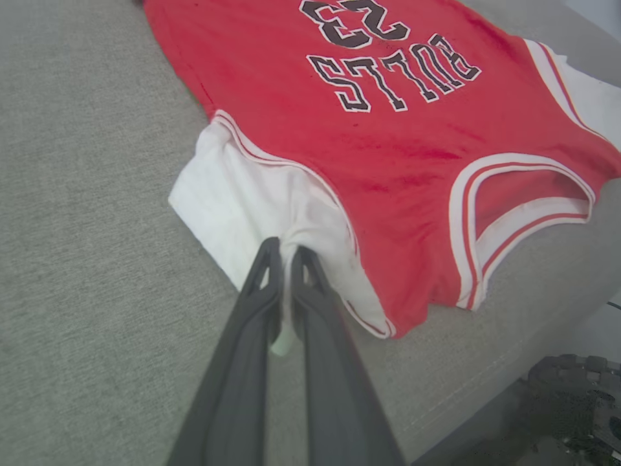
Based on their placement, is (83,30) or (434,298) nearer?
(434,298)

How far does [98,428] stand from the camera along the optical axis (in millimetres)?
134

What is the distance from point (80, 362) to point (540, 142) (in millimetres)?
338

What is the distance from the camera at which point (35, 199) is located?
0.164m

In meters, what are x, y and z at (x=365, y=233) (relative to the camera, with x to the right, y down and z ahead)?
(0.032, 0.000, 0.188)

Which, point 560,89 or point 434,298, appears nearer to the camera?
point 434,298

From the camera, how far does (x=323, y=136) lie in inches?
8.58

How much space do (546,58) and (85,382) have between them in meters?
0.433

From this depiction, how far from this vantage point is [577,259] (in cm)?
22.6

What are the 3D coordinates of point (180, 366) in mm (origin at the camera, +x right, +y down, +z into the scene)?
(-62, 64, 150)

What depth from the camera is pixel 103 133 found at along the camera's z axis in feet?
0.622

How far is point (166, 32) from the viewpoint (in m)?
0.245

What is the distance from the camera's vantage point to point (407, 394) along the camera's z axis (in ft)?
0.539

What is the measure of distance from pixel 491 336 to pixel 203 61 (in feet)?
0.894

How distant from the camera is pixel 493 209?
21.9 cm

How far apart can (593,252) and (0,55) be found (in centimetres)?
46.4

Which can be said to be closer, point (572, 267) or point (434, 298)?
point (434, 298)

